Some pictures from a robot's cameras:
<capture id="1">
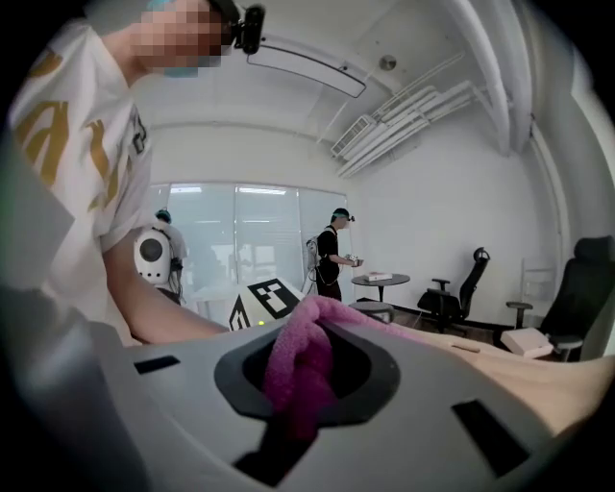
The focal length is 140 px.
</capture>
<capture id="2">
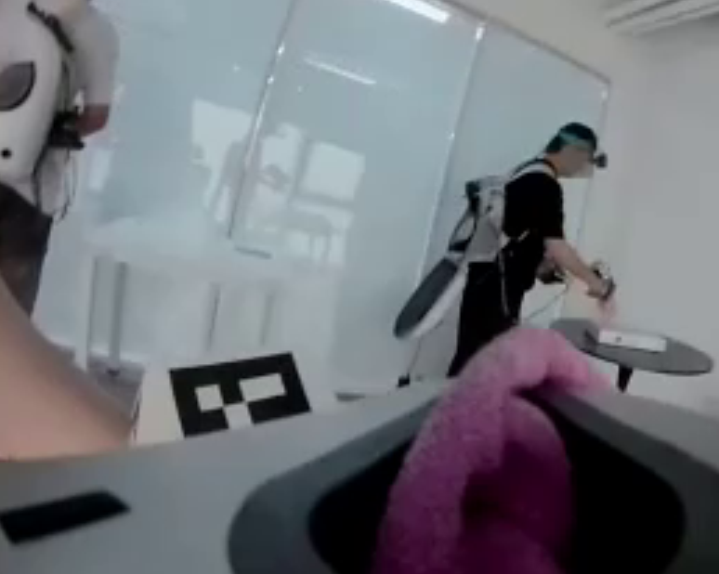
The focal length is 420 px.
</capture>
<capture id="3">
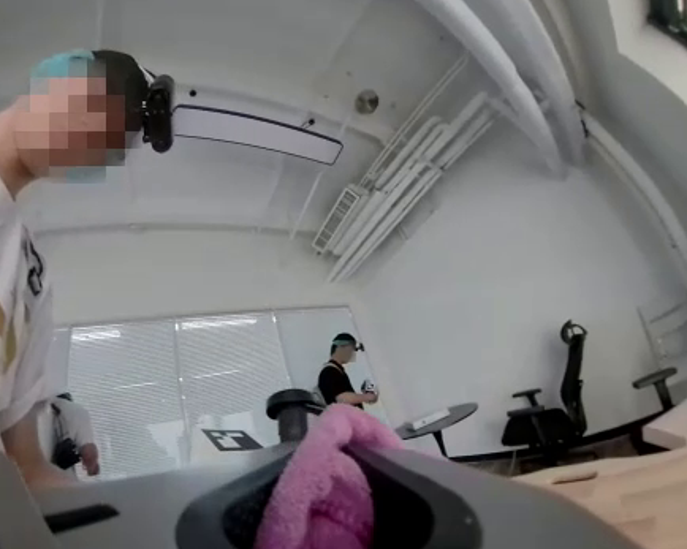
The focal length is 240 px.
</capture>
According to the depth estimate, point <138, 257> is 7 ft from the camera.
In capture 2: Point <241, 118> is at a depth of 7 ft.
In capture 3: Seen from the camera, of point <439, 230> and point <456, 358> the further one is point <439, 230>.
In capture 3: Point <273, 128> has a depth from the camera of 5 ft.
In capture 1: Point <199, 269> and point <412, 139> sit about 13 ft from each other.
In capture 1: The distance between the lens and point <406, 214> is 6 ft.
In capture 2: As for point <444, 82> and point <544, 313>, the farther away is point <544, 313>.
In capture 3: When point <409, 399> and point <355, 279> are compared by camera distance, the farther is point <355, 279>.
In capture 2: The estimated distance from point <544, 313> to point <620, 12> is 7 ft.
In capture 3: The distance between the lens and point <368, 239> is 9 ft.
